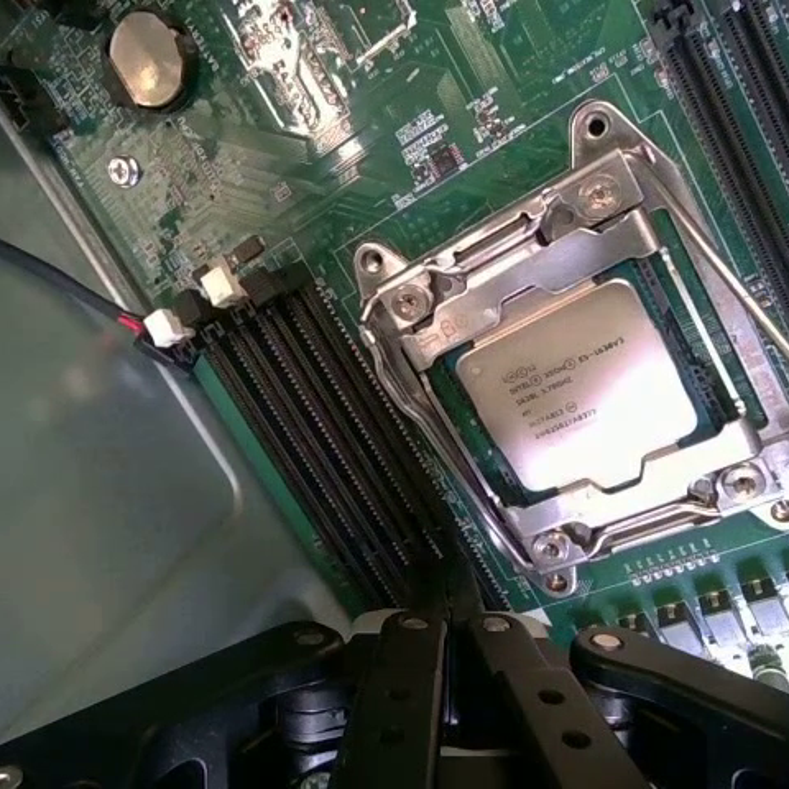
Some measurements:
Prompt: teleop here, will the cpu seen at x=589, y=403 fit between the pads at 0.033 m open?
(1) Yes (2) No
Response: 2

